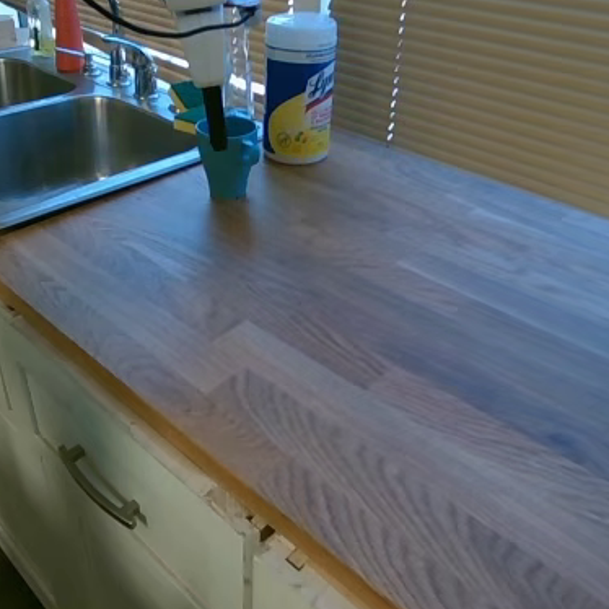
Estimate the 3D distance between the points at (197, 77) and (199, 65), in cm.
1.2
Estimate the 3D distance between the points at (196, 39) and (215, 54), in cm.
2.5
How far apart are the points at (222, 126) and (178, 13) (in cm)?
14.5
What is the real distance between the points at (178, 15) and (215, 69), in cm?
6.5
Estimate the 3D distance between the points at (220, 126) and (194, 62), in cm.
10.6
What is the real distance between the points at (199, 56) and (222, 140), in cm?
13.1
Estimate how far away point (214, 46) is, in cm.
66.3
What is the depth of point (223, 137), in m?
0.773
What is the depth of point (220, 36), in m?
0.659
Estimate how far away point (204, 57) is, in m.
0.667
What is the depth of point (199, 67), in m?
0.672
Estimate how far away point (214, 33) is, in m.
0.658
